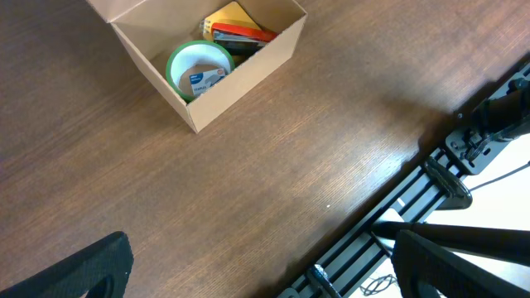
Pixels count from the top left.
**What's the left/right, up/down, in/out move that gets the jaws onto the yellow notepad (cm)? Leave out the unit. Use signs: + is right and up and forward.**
[-5.4, 7.5, 38.9]

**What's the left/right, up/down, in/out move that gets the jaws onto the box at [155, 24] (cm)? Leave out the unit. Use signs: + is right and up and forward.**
[-14.4, 6.6, 31.4]

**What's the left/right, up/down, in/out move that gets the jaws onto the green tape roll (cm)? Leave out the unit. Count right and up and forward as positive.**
[-8.9, 2.9, 32.4]

